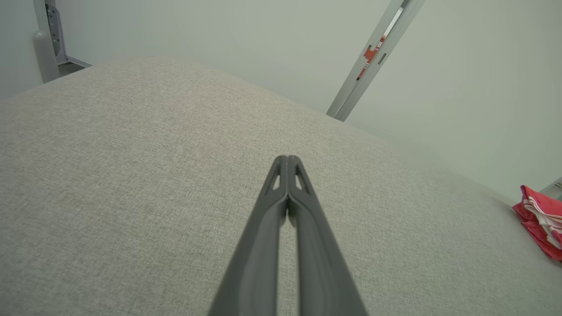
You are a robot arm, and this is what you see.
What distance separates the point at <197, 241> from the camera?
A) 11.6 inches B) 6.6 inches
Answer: B) 6.6 inches
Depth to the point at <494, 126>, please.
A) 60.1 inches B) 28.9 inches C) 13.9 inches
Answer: B) 28.9 inches
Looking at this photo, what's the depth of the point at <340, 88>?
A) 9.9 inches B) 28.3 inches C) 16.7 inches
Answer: B) 28.3 inches
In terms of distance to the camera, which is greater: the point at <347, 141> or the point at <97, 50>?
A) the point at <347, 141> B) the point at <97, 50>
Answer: B) the point at <97, 50>
